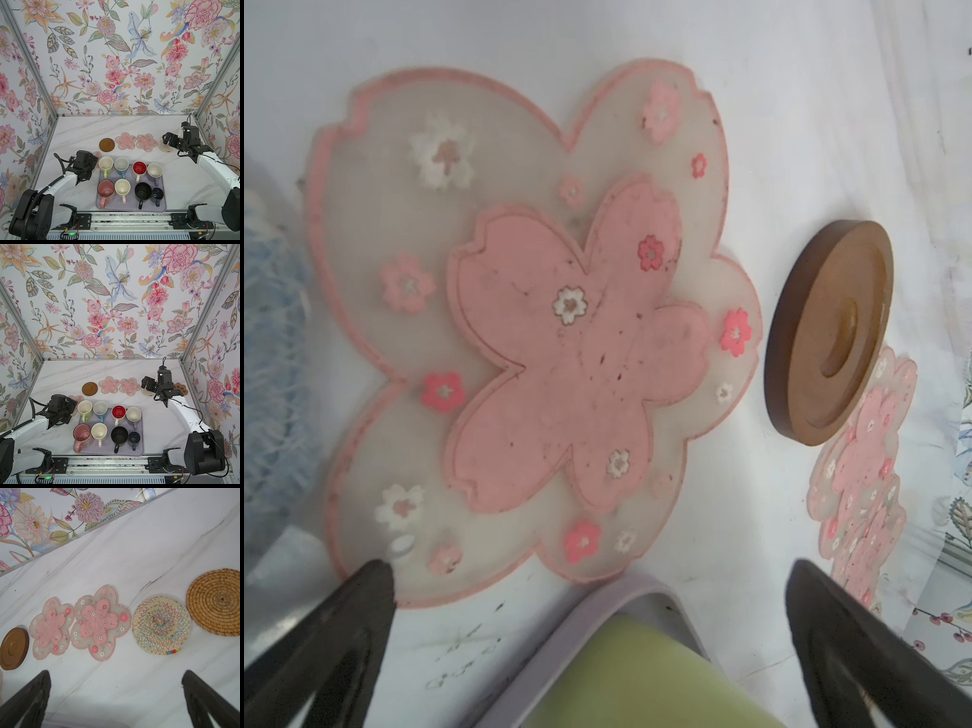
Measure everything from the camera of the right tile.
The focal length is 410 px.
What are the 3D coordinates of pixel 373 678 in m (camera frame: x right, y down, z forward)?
(-0.050, 0.063, 0.086)

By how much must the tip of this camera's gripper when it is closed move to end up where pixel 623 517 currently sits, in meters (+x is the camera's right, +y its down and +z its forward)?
(0.011, 0.003, 0.056)

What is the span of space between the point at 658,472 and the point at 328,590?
106mm

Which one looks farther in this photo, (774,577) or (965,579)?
(965,579)

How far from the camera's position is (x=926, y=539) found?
0.604 meters

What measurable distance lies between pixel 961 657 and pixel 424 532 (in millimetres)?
936

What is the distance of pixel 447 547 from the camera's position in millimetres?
107

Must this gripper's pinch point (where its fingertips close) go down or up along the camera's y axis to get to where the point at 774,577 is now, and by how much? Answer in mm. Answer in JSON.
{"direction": "down", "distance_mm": 77}

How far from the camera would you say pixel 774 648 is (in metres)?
0.299

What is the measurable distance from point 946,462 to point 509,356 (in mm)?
662

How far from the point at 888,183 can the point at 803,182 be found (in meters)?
0.094

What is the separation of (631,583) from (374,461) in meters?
0.100

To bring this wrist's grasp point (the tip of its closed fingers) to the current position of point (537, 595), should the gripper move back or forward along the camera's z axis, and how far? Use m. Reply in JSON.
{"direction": "forward", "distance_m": 0.038}

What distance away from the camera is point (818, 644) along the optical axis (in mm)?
87

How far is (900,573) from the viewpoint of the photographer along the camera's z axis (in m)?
0.547

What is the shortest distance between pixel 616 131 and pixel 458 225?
0.164ft

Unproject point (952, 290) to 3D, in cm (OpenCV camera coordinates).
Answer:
(29.9, -6.1, 36.9)

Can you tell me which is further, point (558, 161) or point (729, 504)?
point (729, 504)

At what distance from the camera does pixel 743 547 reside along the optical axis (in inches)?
8.84

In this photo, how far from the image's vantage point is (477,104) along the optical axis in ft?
0.278

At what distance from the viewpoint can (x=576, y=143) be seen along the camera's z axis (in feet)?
0.334

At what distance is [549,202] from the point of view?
0.331 feet

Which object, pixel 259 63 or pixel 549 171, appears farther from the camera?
pixel 549 171

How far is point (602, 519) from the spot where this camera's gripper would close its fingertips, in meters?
0.049

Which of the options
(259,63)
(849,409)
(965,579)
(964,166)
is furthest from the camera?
(965,579)

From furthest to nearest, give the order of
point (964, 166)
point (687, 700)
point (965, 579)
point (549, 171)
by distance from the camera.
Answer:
point (965, 579), point (964, 166), point (687, 700), point (549, 171)

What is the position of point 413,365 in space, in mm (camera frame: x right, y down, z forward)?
(-44, 0, 90)
